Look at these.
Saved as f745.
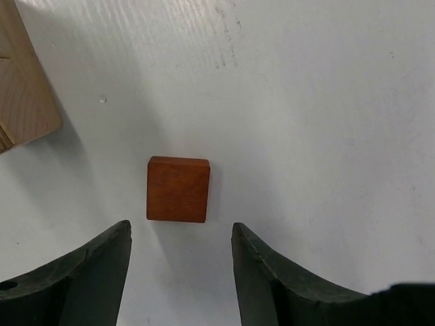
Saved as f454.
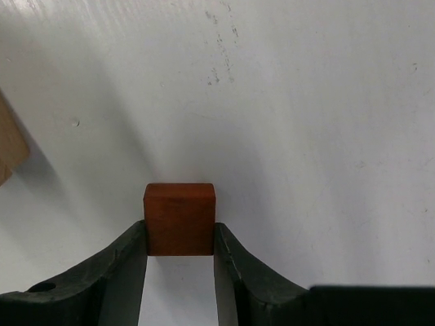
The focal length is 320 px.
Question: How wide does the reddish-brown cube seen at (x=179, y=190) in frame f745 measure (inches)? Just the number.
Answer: 1.2

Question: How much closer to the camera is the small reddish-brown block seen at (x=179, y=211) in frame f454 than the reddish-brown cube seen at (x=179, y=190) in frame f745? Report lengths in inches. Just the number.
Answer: 0.8

